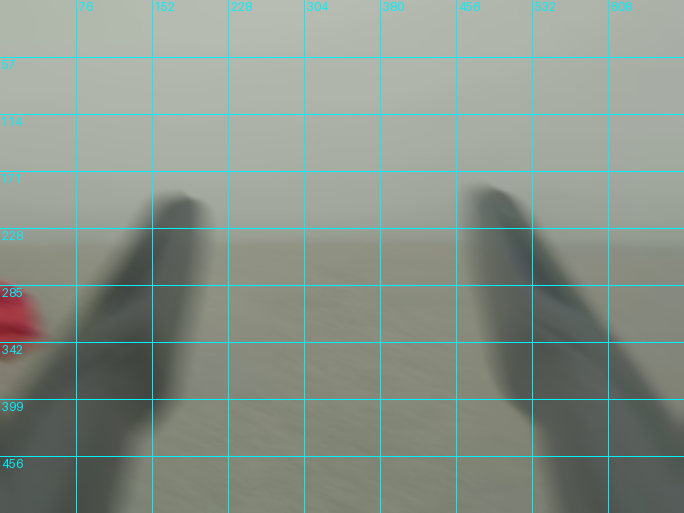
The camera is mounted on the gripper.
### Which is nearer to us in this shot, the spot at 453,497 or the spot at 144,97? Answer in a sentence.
The spot at 453,497 is closer.

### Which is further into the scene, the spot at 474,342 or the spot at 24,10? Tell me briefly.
The spot at 24,10.

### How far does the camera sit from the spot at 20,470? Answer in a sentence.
The camera is 6.9 centimetres from the spot at 20,470.

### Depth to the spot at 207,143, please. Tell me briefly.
Roughly 63.3 centimetres from the viewpoint.

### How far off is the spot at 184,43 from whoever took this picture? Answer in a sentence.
It's roughly 58.8 centimetres from the lens.

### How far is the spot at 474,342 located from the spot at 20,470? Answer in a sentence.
It's about 33.6 centimetres.

